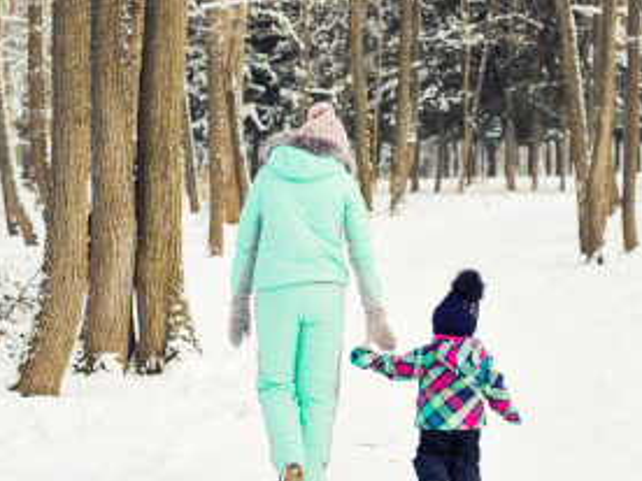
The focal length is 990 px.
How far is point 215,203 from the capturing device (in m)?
14.8

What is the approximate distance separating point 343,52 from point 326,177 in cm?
3142

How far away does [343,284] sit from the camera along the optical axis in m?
4.93

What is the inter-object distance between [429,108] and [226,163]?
65.9ft

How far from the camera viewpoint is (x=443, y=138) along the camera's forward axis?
36.8 m

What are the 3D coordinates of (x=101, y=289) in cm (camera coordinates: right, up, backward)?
(-155, -34, -697)

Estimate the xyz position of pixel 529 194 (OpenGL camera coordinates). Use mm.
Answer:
(7151, 1614, -34030)

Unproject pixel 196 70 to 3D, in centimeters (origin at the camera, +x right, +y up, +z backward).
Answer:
(-455, 621, -3569)

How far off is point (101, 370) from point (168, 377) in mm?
484

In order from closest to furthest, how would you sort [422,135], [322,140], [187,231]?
[322,140]
[187,231]
[422,135]

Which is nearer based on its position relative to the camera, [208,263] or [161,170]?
[161,170]

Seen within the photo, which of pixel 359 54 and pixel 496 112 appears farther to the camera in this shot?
pixel 496 112

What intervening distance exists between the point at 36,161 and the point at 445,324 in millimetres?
11845

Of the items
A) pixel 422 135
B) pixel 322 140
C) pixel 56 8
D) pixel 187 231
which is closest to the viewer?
pixel 322 140

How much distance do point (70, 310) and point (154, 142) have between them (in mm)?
1410

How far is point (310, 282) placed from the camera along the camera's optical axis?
4.76 metres

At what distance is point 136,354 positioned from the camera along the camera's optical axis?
7.29 meters

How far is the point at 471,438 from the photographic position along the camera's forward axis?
470cm

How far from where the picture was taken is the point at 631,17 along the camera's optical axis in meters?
15.6

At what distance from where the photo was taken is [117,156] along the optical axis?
22.4 feet

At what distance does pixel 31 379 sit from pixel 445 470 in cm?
305

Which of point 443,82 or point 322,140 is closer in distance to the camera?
point 322,140

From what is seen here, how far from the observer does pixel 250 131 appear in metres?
39.2
